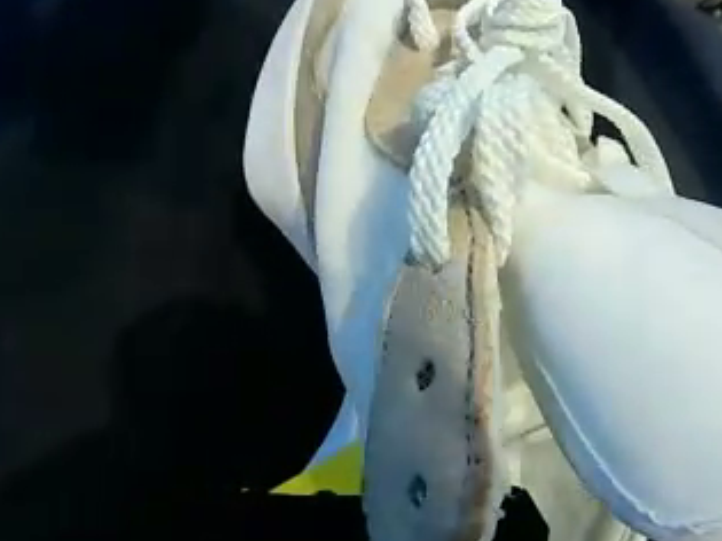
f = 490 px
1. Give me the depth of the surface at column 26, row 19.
Looks like 21.3 centimeters.
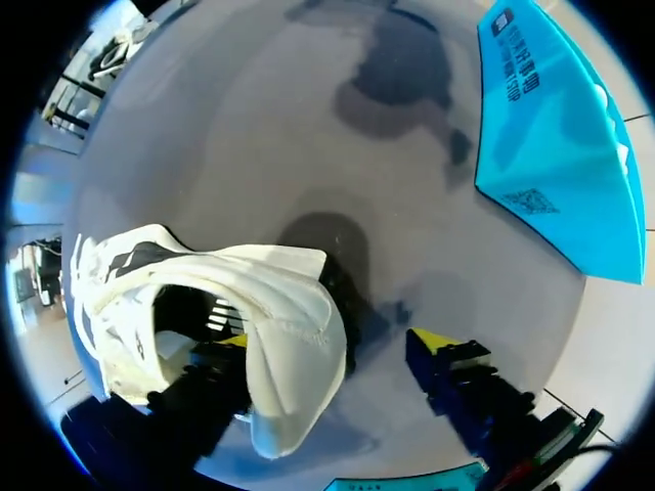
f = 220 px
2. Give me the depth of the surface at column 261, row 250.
Looks like 14.3 centimeters.
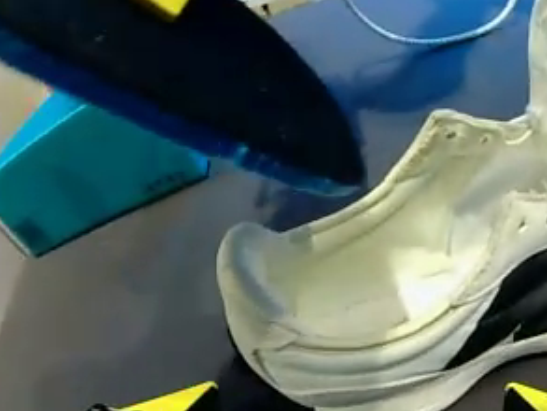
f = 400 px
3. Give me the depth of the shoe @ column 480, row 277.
Looks like 12.0 centimeters.
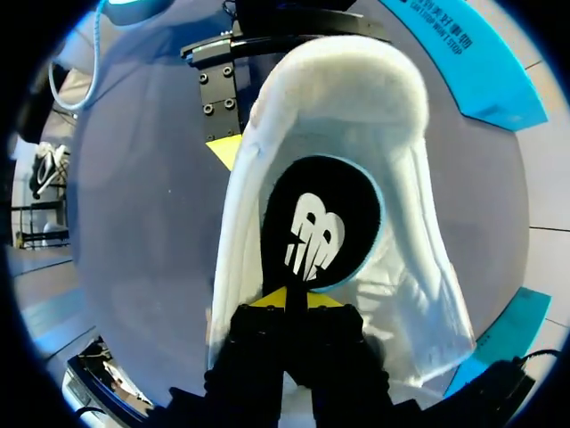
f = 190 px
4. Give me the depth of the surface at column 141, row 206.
Looks like 13.7 centimeters.
